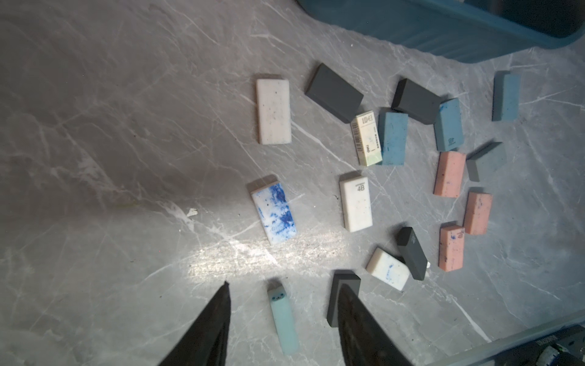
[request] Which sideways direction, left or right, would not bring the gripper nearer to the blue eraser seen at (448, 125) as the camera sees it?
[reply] left
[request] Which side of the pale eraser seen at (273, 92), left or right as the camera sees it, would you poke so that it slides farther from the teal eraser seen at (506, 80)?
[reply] right
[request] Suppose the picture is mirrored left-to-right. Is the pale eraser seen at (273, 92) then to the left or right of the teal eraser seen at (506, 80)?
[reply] right
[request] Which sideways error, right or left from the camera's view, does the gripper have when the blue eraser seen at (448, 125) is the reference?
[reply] left
